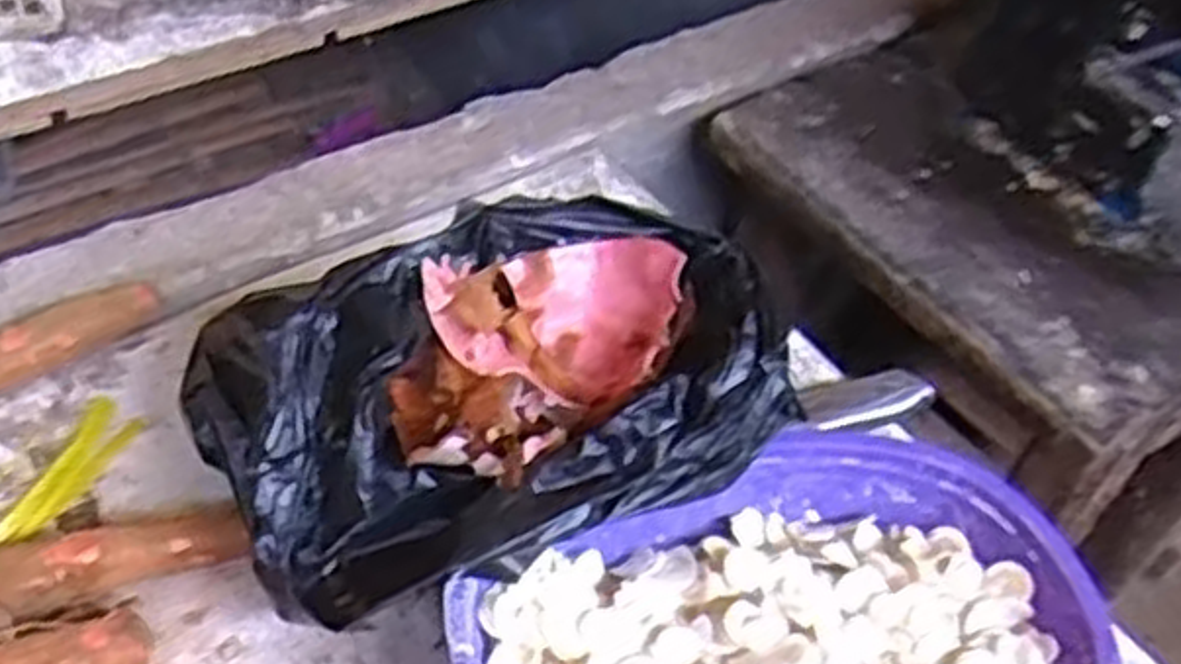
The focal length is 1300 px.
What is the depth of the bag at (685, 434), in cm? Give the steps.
Opposite edges: (228, 485), (765, 286)
True size ≈ 29.4 cm
Size in pixels = sqrt((765 - 228)^2 + (485 - 286)^2) = 573 px
Depth = focal length * true size / size in pixels = 1300 * 29.4 / 573 = 66.7 cm
